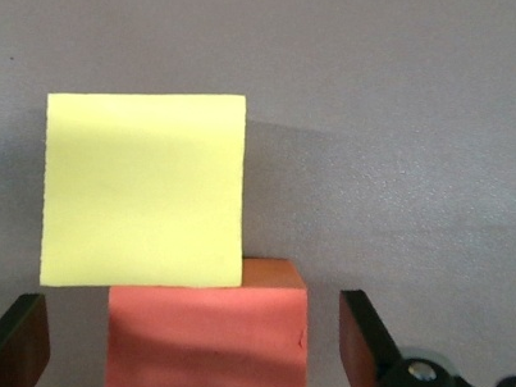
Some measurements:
Up or down, and how much, to bring the fingers in line with the orange block at pixel [196, 355] in the wrist camera picture? [cm] Digits only. Count up as positive. -> -0.9
